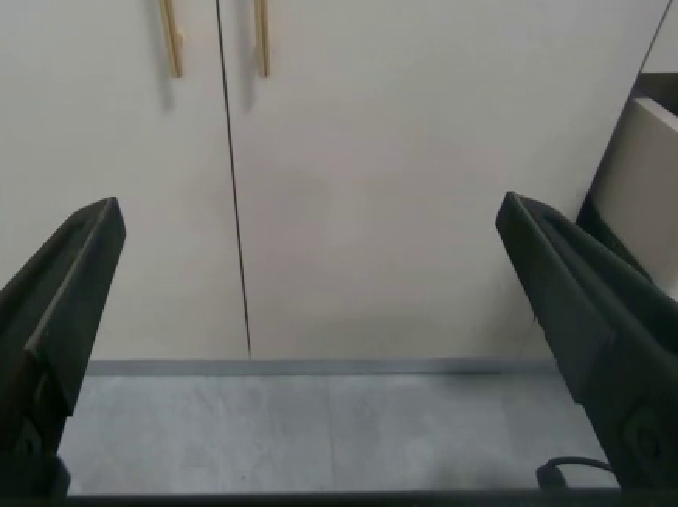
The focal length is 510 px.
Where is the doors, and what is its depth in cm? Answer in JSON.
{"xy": [402, 180], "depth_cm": 56.8}
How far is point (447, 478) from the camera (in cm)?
72.4
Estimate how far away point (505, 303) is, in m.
0.70
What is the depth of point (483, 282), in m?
0.67
